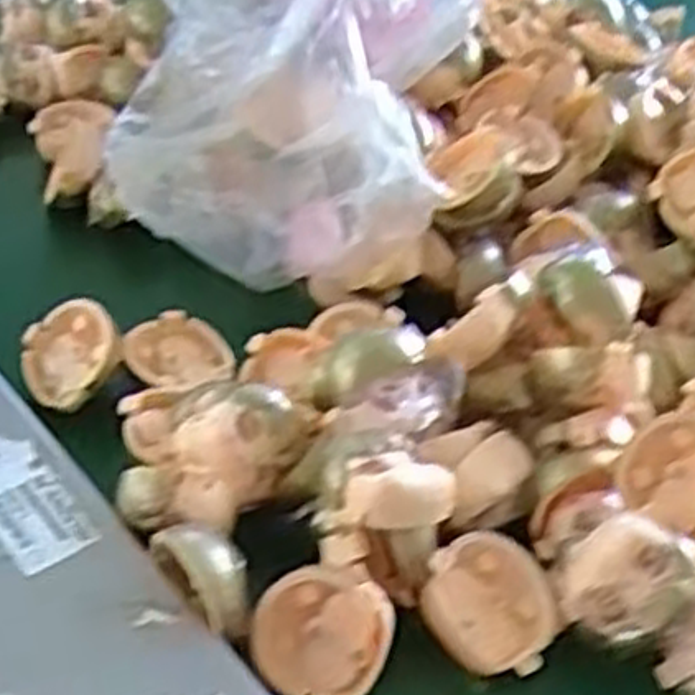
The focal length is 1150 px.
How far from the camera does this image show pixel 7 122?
677 millimetres

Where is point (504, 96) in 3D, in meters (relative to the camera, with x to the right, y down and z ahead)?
(0.087, -0.139, 0.630)

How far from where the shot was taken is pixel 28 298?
2.073ft

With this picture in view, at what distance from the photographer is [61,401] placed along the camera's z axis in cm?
50.3

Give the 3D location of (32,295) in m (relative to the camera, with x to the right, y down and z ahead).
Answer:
(-0.176, -0.029, 0.634)

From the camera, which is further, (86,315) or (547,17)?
(547,17)

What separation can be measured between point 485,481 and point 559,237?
0.170 meters

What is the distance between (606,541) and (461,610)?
59 mm

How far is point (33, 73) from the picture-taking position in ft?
2.335

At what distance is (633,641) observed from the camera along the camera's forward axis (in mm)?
429

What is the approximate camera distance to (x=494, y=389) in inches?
19.70

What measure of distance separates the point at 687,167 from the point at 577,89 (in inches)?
3.77

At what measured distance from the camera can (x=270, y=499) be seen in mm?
465

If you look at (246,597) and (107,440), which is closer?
(246,597)

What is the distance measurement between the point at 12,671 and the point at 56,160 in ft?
1.079

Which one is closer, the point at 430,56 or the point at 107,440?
the point at 107,440

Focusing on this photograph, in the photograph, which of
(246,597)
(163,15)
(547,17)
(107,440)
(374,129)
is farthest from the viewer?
(547,17)

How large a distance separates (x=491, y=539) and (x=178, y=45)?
1.021 ft

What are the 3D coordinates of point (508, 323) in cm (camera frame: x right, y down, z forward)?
(6.7, -1.0, 48.7)

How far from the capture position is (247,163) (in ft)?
1.851

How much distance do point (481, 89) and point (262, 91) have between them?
13.6 centimetres

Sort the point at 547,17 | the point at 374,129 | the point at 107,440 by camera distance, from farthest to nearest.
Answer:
the point at 547,17 > the point at 374,129 > the point at 107,440

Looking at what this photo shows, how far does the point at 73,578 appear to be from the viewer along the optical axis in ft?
1.374
